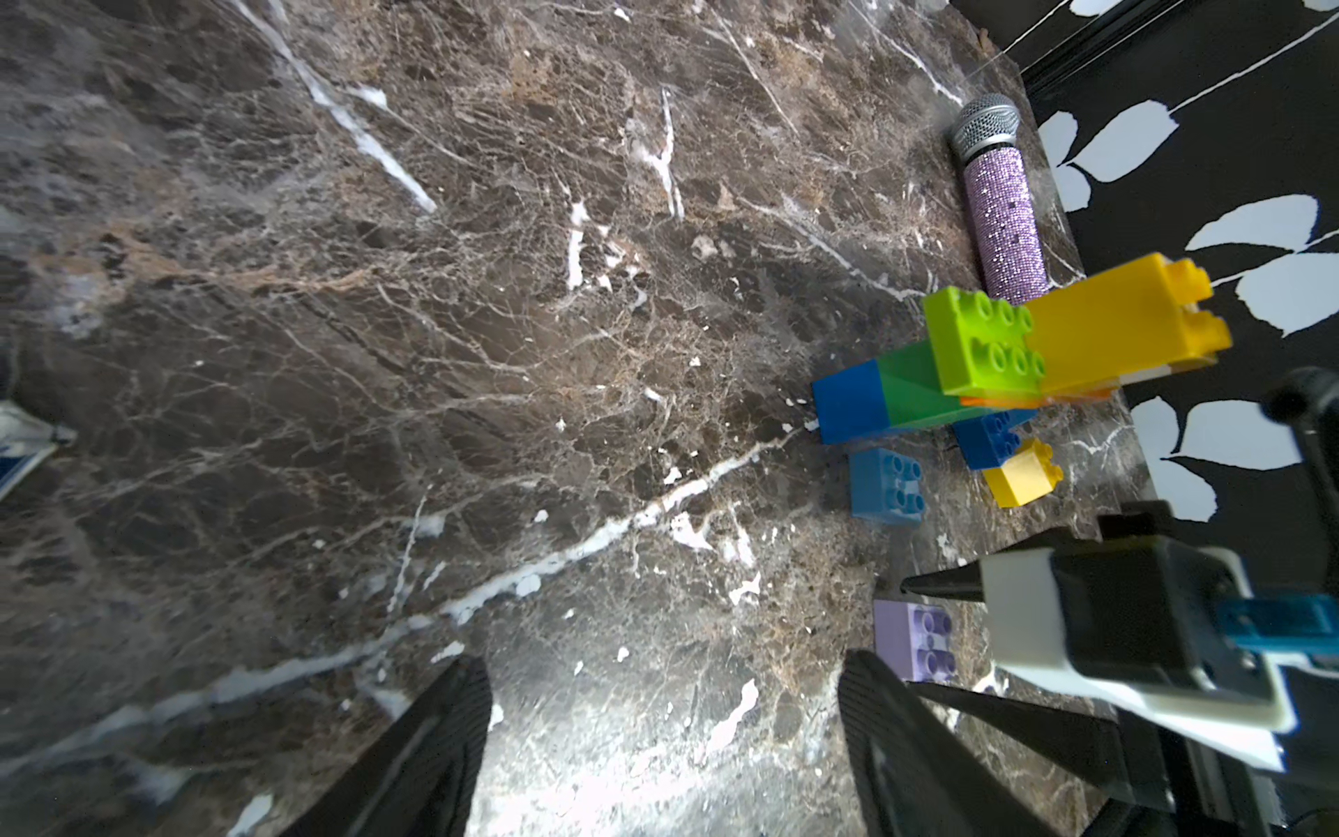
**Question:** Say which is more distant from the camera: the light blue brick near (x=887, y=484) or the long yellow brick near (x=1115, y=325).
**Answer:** The light blue brick, it's more distant.

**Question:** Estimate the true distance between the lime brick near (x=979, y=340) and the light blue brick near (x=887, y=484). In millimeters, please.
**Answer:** Close to 104 mm.

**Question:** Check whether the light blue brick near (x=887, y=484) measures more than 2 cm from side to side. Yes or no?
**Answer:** Yes

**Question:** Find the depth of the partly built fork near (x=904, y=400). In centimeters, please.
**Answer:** Its depth is about 20.7 cm.

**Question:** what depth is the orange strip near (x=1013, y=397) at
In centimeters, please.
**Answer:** Somewhere near 16.5 cm.

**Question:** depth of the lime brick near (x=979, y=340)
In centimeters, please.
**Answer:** Its depth is about 15.0 cm.

